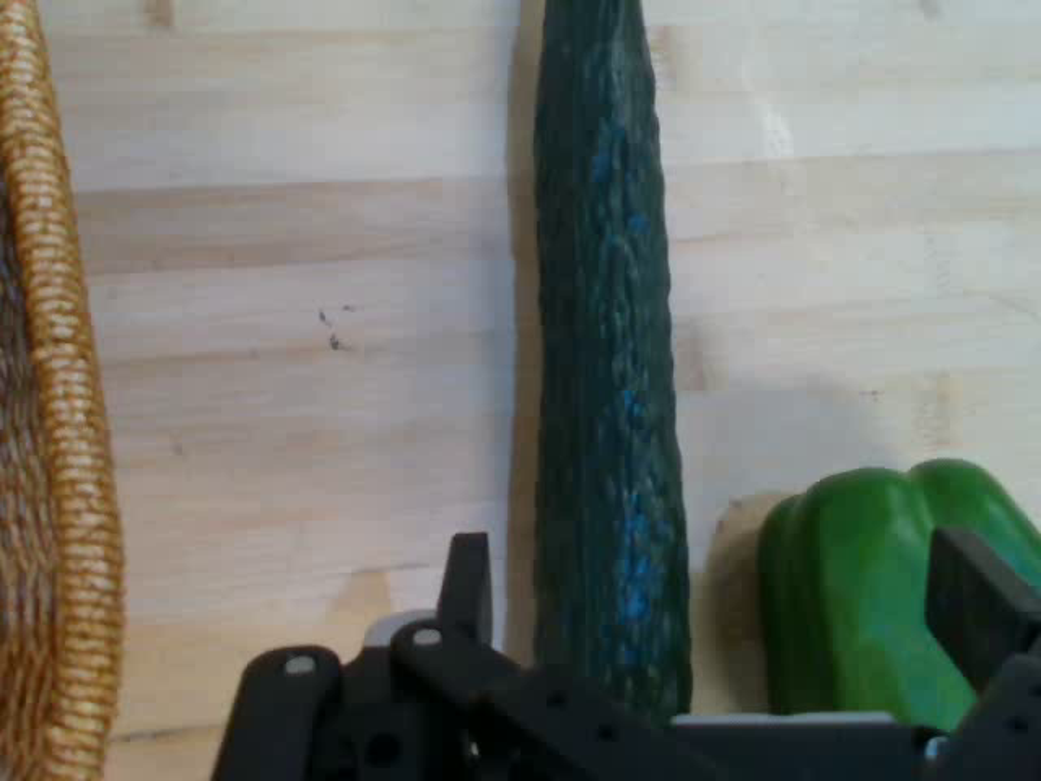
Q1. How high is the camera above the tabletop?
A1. 26.7 cm.

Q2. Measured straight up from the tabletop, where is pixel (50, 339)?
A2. 7.6 cm.

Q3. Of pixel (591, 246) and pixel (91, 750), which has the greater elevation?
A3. Pixel (91, 750).

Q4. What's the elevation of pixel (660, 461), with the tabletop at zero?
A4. 3.3 cm.

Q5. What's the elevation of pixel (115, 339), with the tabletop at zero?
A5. 0.0 cm.

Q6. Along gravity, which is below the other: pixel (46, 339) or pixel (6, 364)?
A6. Pixel (6, 364).

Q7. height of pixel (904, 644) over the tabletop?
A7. 5.3 cm.

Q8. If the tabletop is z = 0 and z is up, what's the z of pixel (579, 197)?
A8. 2.8 cm.

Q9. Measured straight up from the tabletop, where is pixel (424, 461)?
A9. 0.0 cm.

